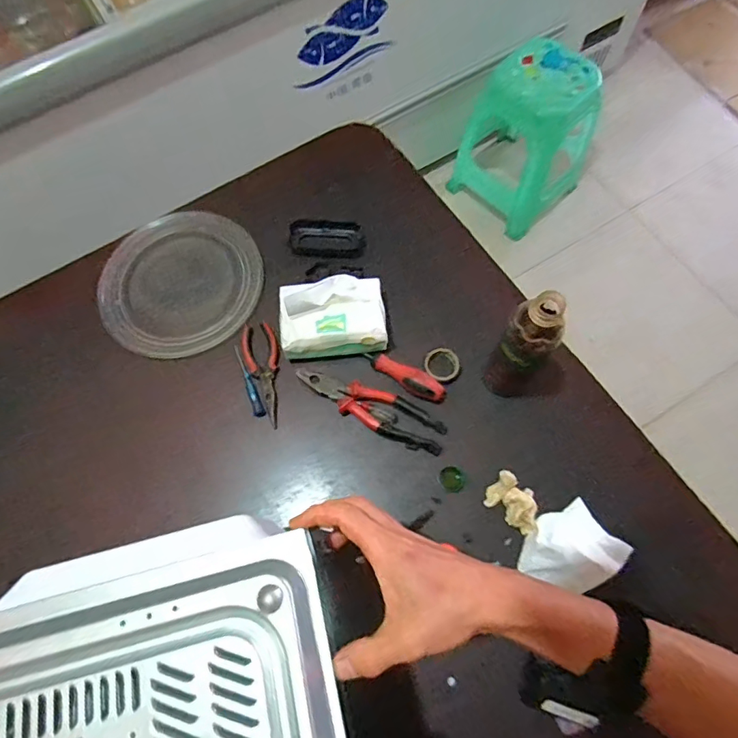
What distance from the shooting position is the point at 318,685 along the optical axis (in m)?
0.327

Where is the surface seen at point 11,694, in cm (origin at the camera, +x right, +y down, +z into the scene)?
(-25.0, 22.8, 33.5)

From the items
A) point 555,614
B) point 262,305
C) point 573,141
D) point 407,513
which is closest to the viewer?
point 555,614

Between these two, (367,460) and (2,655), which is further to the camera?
(367,460)

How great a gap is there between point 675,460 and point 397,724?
1.395 m

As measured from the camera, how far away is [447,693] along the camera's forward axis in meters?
0.529

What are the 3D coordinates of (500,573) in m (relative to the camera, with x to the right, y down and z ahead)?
(0.092, 0.144, 0.336)

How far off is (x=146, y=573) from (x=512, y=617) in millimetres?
281

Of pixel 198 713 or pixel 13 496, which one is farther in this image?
pixel 13 496

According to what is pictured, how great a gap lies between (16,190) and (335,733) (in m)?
1.457

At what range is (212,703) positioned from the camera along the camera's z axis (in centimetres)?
32.2

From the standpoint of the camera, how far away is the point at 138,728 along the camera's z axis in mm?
320

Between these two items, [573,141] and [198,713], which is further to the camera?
[573,141]

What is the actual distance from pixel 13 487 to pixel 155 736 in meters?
0.454

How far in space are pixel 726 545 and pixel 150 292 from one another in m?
0.848

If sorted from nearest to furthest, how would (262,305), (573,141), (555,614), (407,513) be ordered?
(555,614) < (407,513) < (262,305) < (573,141)

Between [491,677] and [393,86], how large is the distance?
1539 millimetres

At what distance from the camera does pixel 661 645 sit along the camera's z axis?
31.1 cm

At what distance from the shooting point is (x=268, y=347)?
2.226 feet

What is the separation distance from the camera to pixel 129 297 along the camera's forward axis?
0.734 metres

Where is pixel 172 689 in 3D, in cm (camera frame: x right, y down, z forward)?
(-13.4, 22.0, 32.8)

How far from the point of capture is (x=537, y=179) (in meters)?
1.453

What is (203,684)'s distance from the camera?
327mm
